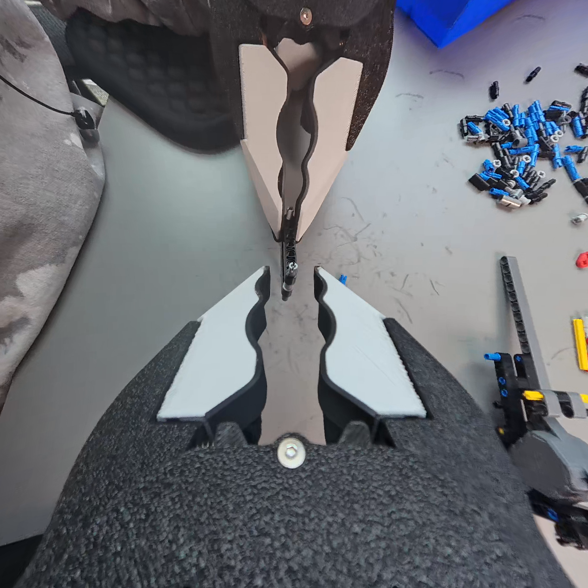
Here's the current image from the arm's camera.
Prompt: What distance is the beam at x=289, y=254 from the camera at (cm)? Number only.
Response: 16.7

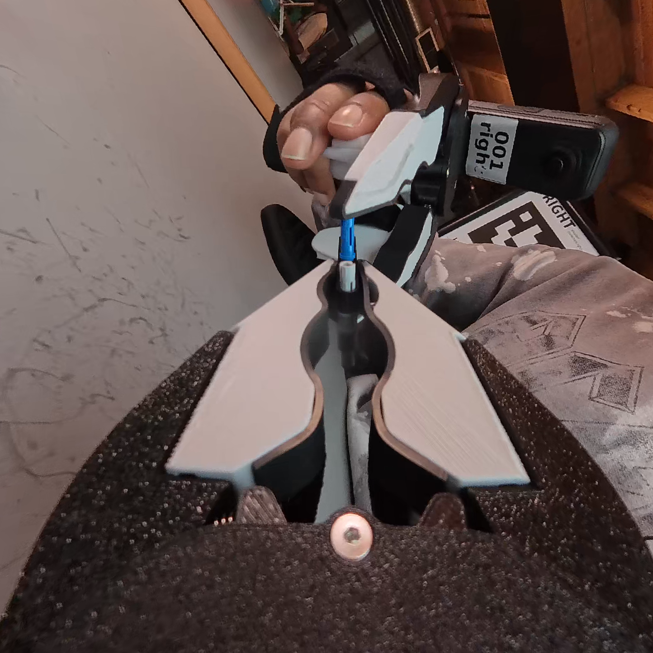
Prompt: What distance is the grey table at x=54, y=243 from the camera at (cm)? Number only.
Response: 16.1

